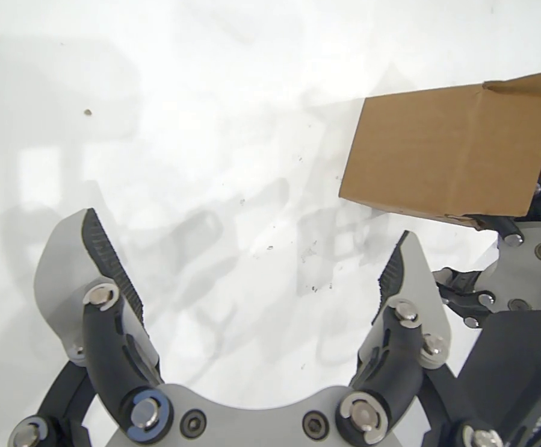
Estimate the camera's range to the spot at pixel [361, 387]. Use a full sentence.
Answer:
The picture puts the spot at pixel [361, 387] at a depth of 2.7 inches.
Estimate the camera's range to the spot at pixel [510, 179]. Use a full sentence.
Answer:
The picture puts the spot at pixel [510, 179] at a depth of 6.0 inches.
Estimate the camera's range to the spot at pixel [6, 187]. Use a full sentence.
Answer:
The picture puts the spot at pixel [6, 187] at a depth of 4.1 inches.
Estimate the camera's range to the spot at pixel [431, 170]. Use a full sentence.
Answer:
The picture puts the spot at pixel [431, 170] at a depth of 7.1 inches.
Estimate the camera's range to the spot at pixel [449, 446]. Use a full sentence.
Answer:
The picture puts the spot at pixel [449, 446] at a depth of 2.6 inches.
Estimate the camera's range to the spot at pixel [356, 194]. Use a full sentence.
Answer:
The picture puts the spot at pixel [356, 194] at a depth of 8.6 inches.
